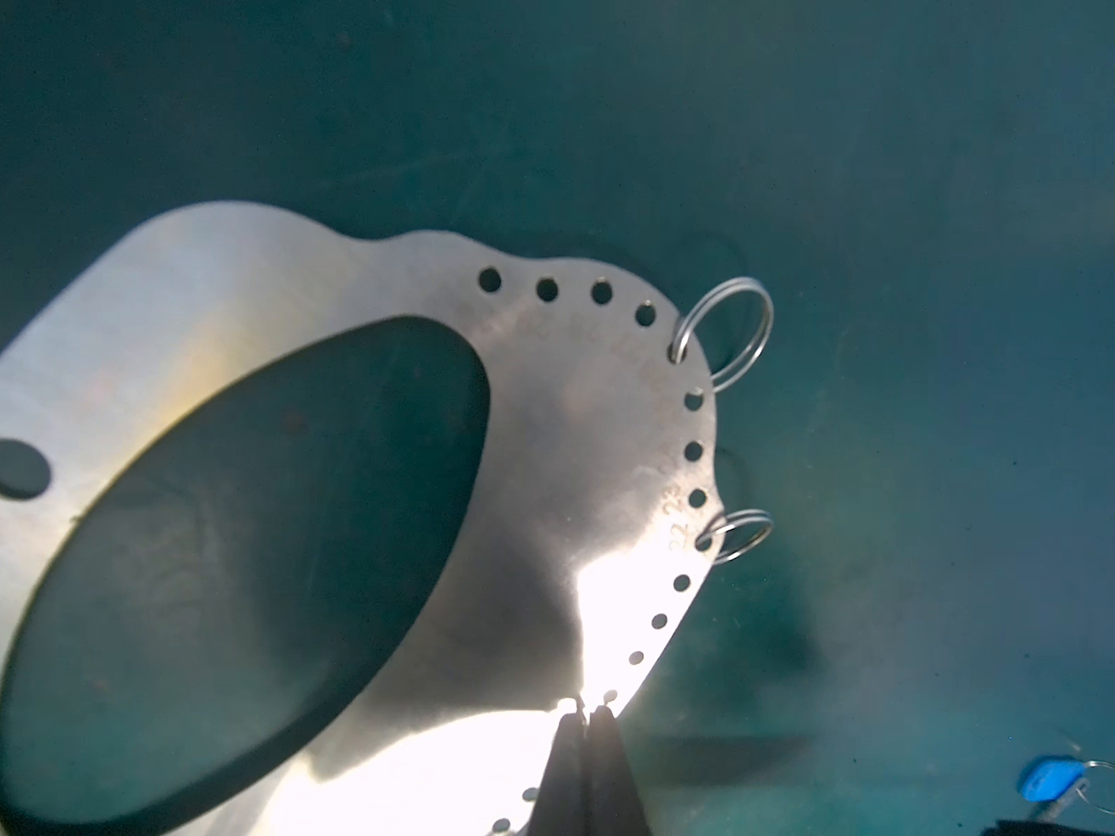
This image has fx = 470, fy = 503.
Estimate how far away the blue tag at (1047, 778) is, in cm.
23.5
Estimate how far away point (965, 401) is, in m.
0.129
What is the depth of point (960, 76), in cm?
9.9
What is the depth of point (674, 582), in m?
0.113
